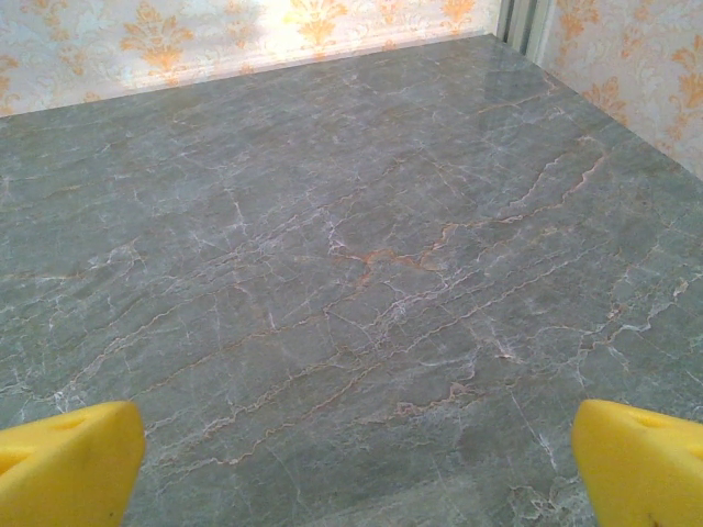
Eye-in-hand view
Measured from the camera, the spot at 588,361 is 17.9 cm away.
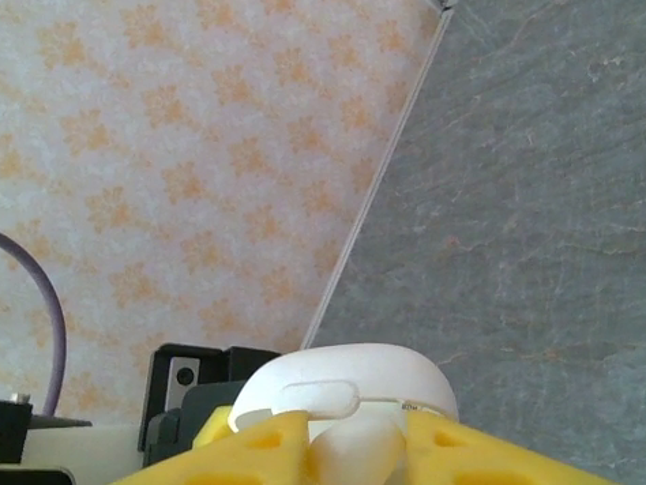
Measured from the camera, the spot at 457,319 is 53.1 cm away.
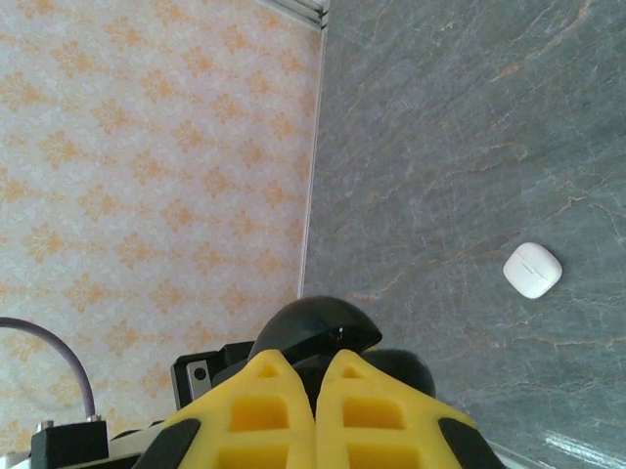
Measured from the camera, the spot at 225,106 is 72.5 cm away.
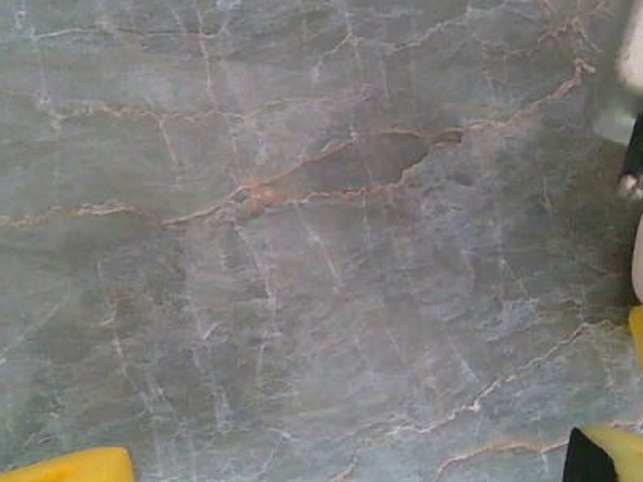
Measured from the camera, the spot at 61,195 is 16.8 cm away.
